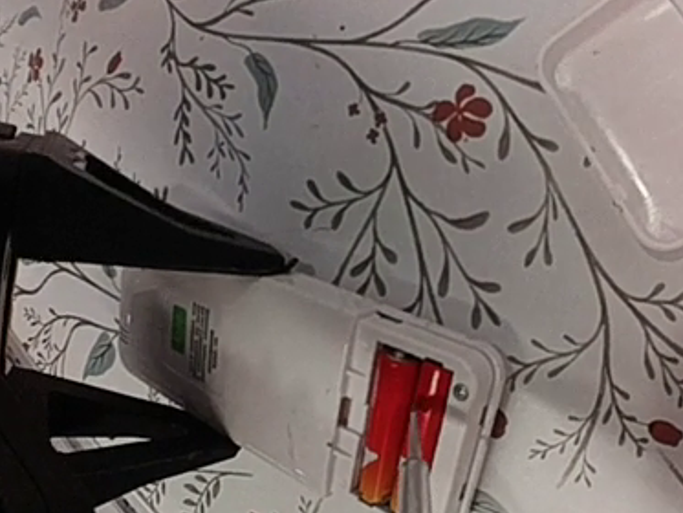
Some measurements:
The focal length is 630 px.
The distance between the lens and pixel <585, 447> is 13.5 centimetres.
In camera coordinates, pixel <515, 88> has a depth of 14.6 centimetres.
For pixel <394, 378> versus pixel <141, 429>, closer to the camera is pixel <394, 378>.
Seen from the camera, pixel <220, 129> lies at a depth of 20.6 centimetres.
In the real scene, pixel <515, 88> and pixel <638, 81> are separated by 3.1 centimetres, point to point.
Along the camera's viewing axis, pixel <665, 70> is 12.1 centimetres out.
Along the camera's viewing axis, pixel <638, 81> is 12.5 centimetres out.
